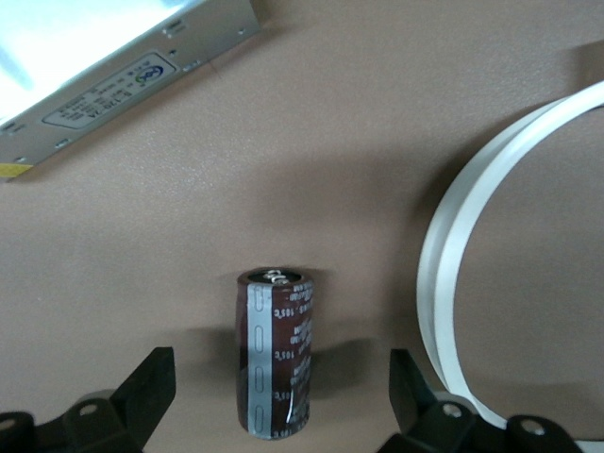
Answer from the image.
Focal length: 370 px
(1) Work out which of the spot at pixel x=173, y=65 and the spot at pixel x=545, y=434 is closer to the camera.
Solution: The spot at pixel x=545, y=434, I think.
(2) Guess how far the spot at pixel x=476, y=176 is from the lens.
Solution: It's about 13.0 centimeters away.
(3) Quick one: depth of the spot at pixel x=67, y=77?
Solution: Approximately 11.5 centimeters.
(4) is the spot at pixel x=360, y=282 closer than 30 centimeters to the camera
Answer yes or no.
Solution: yes
(5) Which is at less depth: the spot at pixel x=221, y=392 or the spot at pixel x=256, y=295?
Solution: Closer: the spot at pixel x=256, y=295
